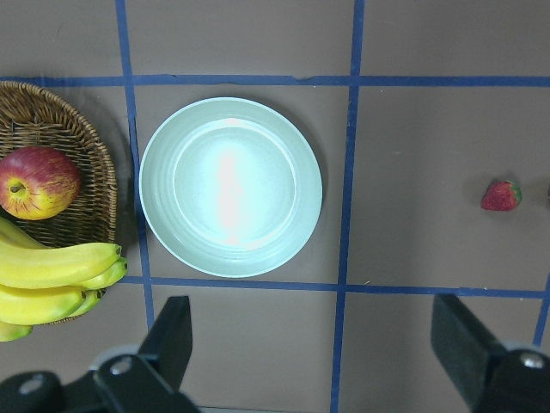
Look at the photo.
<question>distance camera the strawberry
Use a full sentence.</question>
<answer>Looking through the camera, the strawberry is about 16.2 inches away.</answer>
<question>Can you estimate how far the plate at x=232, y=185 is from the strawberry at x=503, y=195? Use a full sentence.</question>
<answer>Taking depth into account, the strawberry at x=503, y=195 and the plate at x=232, y=185 are 11.2 inches apart.</answer>
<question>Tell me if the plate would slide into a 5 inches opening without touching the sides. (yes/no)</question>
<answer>no</answer>
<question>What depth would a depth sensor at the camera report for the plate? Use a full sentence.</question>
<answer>The distance between the lens and the plate is 17.6 inches.</answer>
